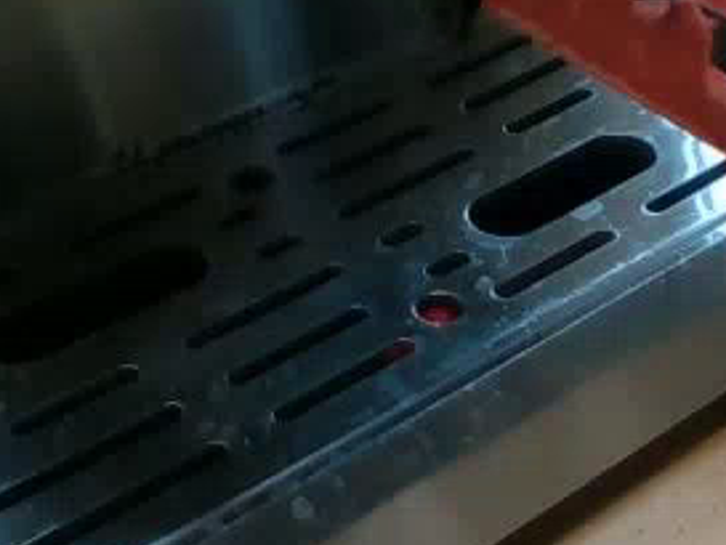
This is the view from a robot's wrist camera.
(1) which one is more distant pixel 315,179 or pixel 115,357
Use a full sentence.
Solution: For pixel 315,179 versus pixel 115,357, the deeper object is pixel 315,179.
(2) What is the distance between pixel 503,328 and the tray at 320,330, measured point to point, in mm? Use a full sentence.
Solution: The distance of pixel 503,328 from the tray at 320,330 is about 40 mm.
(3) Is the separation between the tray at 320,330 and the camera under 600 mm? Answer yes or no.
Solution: Yes
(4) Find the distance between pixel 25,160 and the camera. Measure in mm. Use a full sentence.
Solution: Pixel 25,160 is at a depth of 380 mm.
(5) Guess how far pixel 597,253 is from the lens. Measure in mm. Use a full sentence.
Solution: The camera is separated from pixel 597,253 by 366 mm.
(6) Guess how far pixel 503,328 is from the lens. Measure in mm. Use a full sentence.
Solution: The distance between the camera and pixel 503,328 comes out to 346 mm.
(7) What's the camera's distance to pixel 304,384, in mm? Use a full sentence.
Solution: Pixel 304,384 lies at roughly 332 mm from the camera.
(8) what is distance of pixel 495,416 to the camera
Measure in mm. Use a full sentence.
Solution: From the lens, pixel 495,416 is about 333 mm away.
